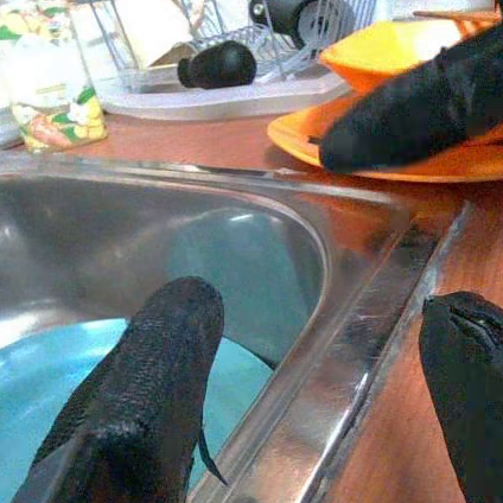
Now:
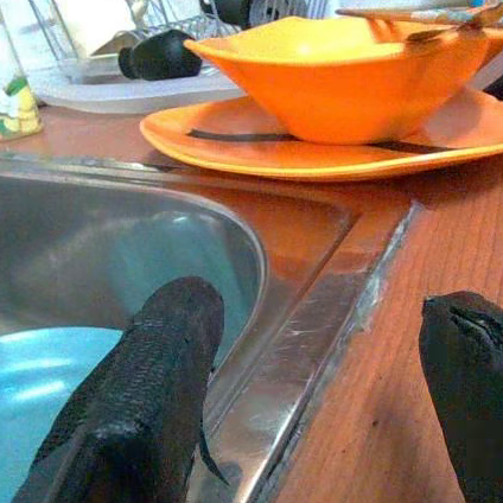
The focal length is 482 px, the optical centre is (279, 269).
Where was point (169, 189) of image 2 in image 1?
[225, 189]
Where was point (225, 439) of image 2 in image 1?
[304, 405]
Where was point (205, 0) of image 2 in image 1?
[255, 11]
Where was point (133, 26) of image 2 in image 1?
[190, 38]
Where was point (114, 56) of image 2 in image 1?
[173, 66]
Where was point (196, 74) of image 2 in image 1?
[250, 82]
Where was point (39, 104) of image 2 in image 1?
[104, 113]
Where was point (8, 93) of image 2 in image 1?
[78, 102]
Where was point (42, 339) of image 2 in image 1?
[109, 329]
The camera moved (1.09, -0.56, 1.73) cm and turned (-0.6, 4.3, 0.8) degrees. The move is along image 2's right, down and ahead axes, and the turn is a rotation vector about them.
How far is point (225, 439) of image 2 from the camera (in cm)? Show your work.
Match in image 1: (304, 405)
Lens distortion: small
Corrected for the turn = (304, 405) rotated by (0.6, -4.3, -0.8) degrees = (270, 399)
Disparity in x = 270 - 225 = 45 px
Pixels from centre = 270 - 279 = -9 px
Depth = (focal length × move right - pixels from centre × move ahead) / disparity = (482 × 1.09 - (-9) × 1.73) / 45 = (525.38 - (-15.57)) / 45 = 540.95 / 45 = 12.0 cm
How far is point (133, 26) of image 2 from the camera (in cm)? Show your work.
Match in image 1: (190, 38)
Lens distortion: small
Corrected for the turn = (190, 38) rotated by (0.6, -4.3, -0.8) degrees = (148, 29)
Disparity in x = 148 - 133 = 15 px
Pixels from centre = 148 - 279 = -131 px
Depth = (focal length × move right - pixels from centre × move ahead) / disparity = (482 × 1.09 - (-131) × 1.73) / 15 = (525.38 - (-226.63)) / 15 = 752.01 / 15 = 50.1 cm
